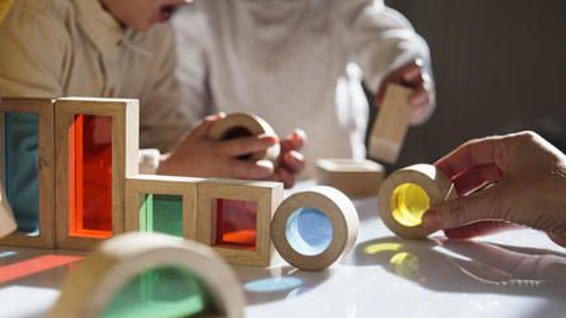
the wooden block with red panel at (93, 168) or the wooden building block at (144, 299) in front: the wooden building block
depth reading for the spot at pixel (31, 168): 110 cm
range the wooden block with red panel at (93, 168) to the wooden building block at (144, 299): 29 cm
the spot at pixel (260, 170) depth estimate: 121 cm
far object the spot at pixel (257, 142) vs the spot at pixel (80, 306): the spot at pixel (257, 142)
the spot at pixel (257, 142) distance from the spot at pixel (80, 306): 50 cm
